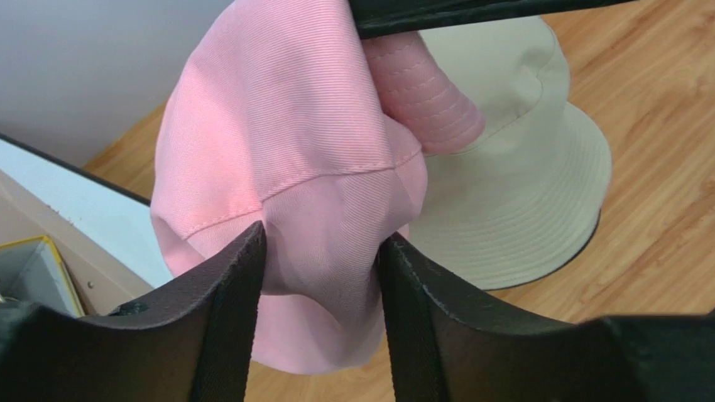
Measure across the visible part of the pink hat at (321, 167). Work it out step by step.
Physical size: about 10.2 cm
Edge pixels: (171, 95), (418, 214)
Size in pixels = sqrt((418 - 171)^2 + (214 - 95)^2) = 274 px
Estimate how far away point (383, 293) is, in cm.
13.1
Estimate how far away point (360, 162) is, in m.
0.117
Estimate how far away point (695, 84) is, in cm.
47.2
